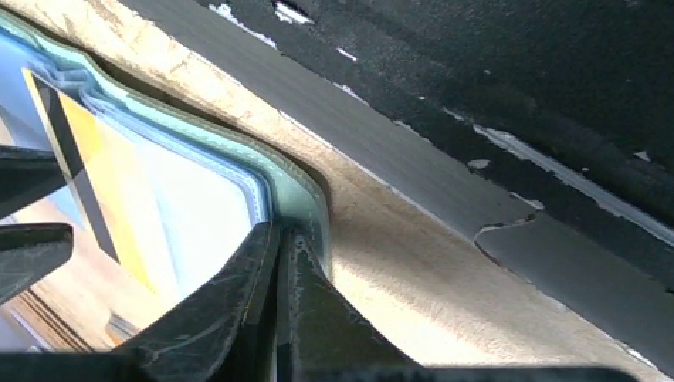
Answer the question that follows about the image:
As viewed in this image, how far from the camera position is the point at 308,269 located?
110 mm

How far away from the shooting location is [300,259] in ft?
0.377

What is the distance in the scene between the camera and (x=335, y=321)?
3.46 inches

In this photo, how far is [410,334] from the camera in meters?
0.153

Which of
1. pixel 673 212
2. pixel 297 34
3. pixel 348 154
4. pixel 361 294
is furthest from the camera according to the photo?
pixel 361 294

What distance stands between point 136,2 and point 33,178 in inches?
3.84

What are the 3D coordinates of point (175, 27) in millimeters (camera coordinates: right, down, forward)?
(-36, -36, 131)

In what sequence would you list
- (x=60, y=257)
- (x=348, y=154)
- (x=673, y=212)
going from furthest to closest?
(x=60, y=257) → (x=348, y=154) → (x=673, y=212)

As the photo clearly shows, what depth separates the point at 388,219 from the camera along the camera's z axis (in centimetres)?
12.8

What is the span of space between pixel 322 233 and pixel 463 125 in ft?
0.186

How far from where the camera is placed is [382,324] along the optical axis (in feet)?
0.517

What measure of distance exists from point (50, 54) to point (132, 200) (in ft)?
0.158

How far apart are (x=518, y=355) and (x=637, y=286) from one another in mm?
38

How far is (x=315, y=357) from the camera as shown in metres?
0.075

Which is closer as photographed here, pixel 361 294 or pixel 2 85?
pixel 361 294

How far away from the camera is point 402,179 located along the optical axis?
11.8 cm

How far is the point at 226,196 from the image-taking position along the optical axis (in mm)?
147

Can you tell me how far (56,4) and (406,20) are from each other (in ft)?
0.375

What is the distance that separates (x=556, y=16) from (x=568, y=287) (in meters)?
0.055

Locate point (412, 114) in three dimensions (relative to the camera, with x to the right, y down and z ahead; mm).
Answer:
(12, -12, 98)

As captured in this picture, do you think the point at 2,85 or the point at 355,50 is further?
the point at 2,85

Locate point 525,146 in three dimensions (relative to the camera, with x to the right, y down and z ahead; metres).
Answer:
(0.027, -0.006, 0.088)

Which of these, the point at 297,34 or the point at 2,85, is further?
the point at 2,85
